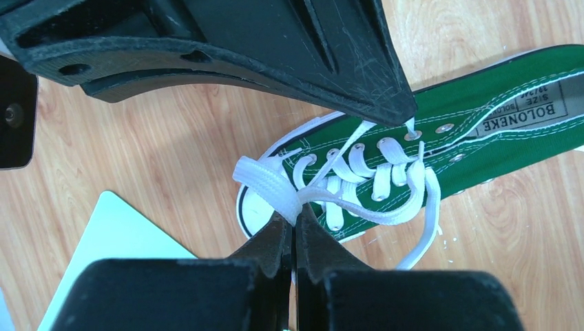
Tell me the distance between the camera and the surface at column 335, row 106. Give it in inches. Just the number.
4.2
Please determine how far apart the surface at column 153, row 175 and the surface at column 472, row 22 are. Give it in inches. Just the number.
11.6
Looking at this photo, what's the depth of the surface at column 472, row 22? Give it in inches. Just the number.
8.2
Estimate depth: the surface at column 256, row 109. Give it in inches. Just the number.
10.0
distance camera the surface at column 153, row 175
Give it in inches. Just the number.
11.2
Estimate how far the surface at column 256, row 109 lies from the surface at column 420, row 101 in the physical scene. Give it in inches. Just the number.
5.2
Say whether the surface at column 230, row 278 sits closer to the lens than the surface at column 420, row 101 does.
yes
